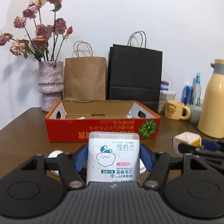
Query: Estimate how far from the lens the white-and-yellow cube-shaped plug adapter at (186, 141) is. Round it. Tell me briefly.
Result: Depth: 0.19 metres.
Query: What's the depth to the white rectangular plastic cotton-bud box at (113, 159)? Round it. Tell me briefly.
Result: That's 0.13 metres.
Query: What depth does the camera see the brown wooden table at (20, 130) at? Round it. Tell me briefly.
Result: Close to 0.36 metres.
Query: Range to point (89, 13)? Round it. Tell me briefly.
Result: Somewhere near 0.55 metres.
Query: In three-dimensional space, how far apart are the white-and-yellow cube-shaped plug adapter at (186, 141) and the brown wooden table at (20, 130)? Round it. Tell me briefly.
Result: roughly 0.48 metres
Query: In this picture, how far from the camera is point (198, 139)? Round it. Tell me briefly.
Result: Roughly 0.19 metres.
